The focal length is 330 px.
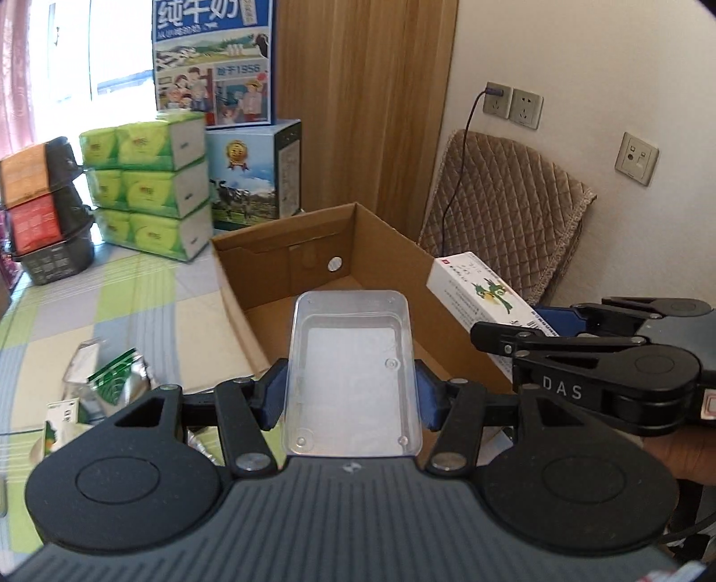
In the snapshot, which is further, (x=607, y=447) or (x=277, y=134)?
(x=277, y=134)

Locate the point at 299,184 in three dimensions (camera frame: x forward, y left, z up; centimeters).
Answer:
(65.3, 10.6, 20.3)

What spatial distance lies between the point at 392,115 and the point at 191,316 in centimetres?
67.3

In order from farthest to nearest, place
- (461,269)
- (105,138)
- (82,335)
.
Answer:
1. (105,138)
2. (82,335)
3. (461,269)

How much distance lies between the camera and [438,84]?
0.780 metres

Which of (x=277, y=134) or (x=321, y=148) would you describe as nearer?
(x=277, y=134)

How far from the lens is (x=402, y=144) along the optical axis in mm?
847

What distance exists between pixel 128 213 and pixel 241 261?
0.301m

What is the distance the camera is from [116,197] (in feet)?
1.583

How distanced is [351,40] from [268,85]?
272 millimetres

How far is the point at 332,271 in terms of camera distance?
513 millimetres

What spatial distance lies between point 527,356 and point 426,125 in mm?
870

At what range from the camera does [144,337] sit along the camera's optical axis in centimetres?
39.9

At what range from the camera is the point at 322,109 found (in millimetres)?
676

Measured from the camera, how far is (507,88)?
64.5 cm

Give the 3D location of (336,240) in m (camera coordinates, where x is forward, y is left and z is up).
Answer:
(0.478, 0.022, 0.063)

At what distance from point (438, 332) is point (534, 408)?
0.323 meters

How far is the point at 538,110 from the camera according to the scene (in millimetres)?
599

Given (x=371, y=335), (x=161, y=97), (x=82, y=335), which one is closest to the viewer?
(x=371, y=335)

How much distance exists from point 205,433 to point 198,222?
365 millimetres

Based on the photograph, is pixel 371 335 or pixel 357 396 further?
pixel 371 335

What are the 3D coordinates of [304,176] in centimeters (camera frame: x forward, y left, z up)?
(75.6, 11.2, 25.5)

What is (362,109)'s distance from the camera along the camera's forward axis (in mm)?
724
